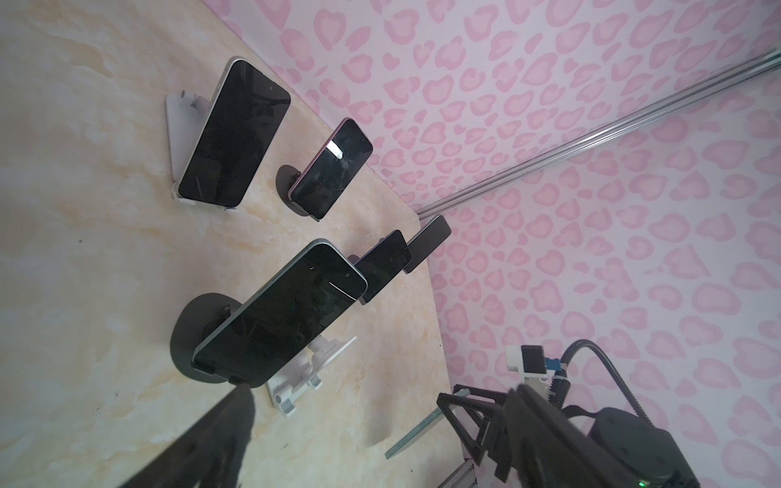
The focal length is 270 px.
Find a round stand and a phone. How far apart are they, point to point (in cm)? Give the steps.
Round stand: pixel (204, 307), depth ≈ 28.6 cm
Phone: pixel (318, 283), depth ≈ 23.4 cm
Difference in the image plane ≈ 13.4 cm
Depth difference = 28.6 - 23.4 = 5.2 cm
Distance = √(difference in the image plane² + depth difference²) = √(13.4² + 5.2²) = 14.4 cm
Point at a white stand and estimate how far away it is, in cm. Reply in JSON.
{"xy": [283, 387], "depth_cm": 32.6}
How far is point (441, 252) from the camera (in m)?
0.982
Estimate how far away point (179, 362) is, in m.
0.253
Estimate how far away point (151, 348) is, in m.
0.239
